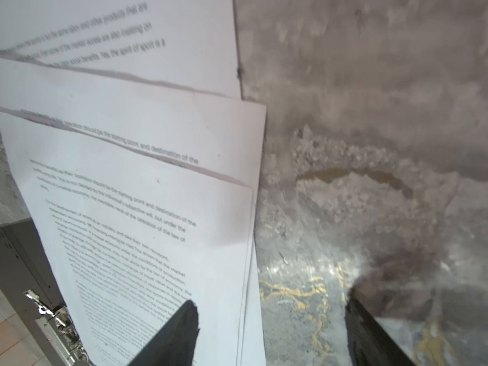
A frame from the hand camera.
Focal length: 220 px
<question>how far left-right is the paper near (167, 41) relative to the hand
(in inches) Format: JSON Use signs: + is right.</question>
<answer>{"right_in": -1.6}</answer>
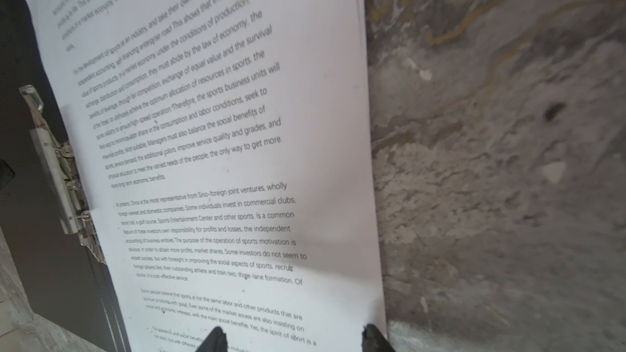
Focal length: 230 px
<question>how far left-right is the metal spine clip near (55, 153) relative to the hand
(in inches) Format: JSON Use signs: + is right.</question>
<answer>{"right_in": -7.0}</answer>
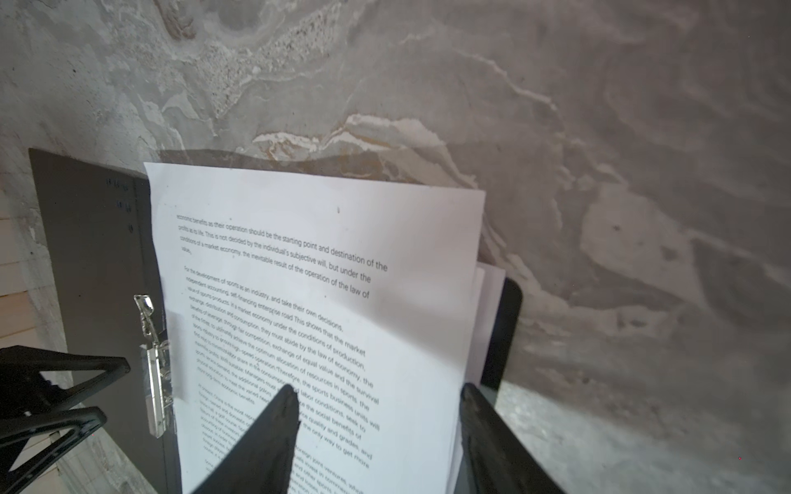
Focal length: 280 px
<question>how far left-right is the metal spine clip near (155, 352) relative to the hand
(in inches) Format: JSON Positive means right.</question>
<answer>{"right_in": -6.4}</answer>
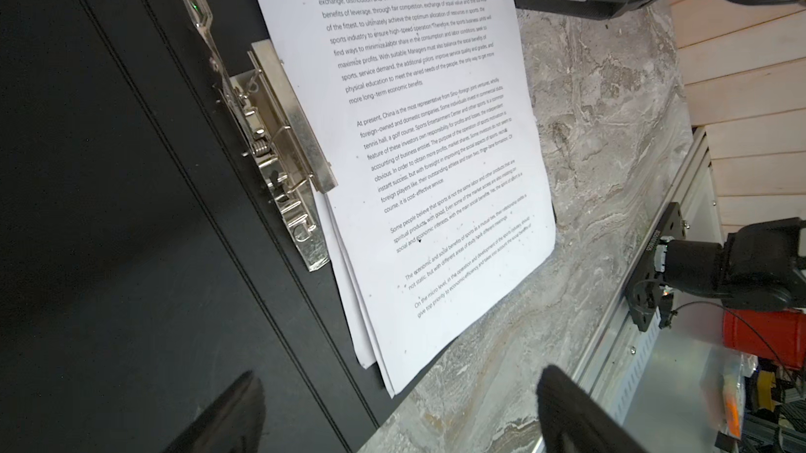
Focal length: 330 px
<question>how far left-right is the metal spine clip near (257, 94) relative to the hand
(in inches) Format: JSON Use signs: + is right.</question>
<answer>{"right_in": -2.6}</answer>
